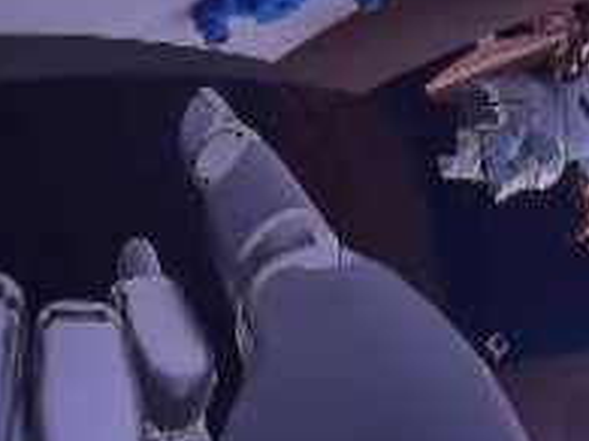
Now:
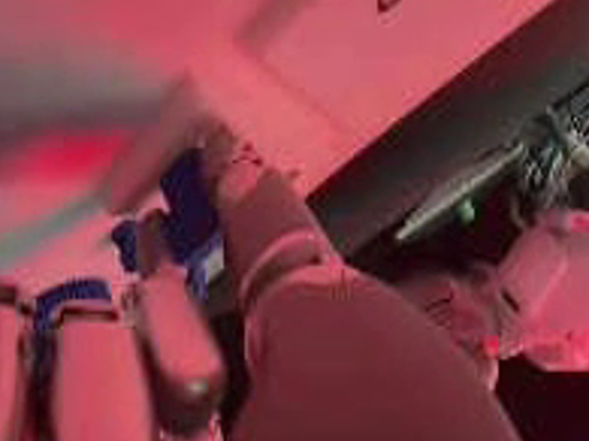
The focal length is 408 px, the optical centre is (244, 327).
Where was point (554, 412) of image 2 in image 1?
[544, 303]
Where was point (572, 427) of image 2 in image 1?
[559, 323]
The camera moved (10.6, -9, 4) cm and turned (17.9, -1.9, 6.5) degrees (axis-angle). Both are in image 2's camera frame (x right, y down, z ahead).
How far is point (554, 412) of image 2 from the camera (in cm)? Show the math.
Match in image 1: (544, 303)
Lens distortion: too large to triangulate
Estimated depth ≈ 208.9 cm
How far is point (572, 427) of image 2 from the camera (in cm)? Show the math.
Match in image 1: (559, 323)
Lens distortion: too large to triangulate
Estimated depth ≈ 202.5 cm
